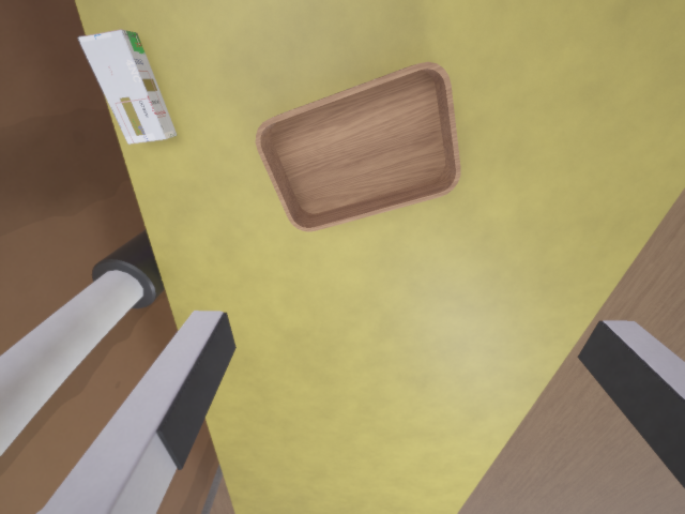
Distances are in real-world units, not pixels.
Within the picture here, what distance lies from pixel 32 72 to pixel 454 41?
614 mm

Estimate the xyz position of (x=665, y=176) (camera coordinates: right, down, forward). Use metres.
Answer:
(0.360, -0.090, 0.326)

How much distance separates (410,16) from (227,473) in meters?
1.005

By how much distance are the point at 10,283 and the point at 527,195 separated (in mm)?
740

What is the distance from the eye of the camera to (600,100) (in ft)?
0.957

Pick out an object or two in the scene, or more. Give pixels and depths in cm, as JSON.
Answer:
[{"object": "tray", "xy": [364, 149], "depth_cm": 32.5}, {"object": "box", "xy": [128, 85], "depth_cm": 28.6}]

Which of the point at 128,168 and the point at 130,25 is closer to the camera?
the point at 130,25

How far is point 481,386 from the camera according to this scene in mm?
530

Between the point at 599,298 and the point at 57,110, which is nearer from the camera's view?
the point at 599,298

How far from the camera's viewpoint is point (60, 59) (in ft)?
1.608

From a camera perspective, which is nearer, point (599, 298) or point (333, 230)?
point (333, 230)

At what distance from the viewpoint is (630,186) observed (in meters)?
0.334

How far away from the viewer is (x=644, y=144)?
0.310 m

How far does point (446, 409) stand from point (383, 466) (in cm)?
26.6

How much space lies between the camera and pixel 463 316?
44.7 cm

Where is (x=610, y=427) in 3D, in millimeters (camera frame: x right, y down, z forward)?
(1669, 1063, 1818)

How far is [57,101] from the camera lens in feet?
1.611

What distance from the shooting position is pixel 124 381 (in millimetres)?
706
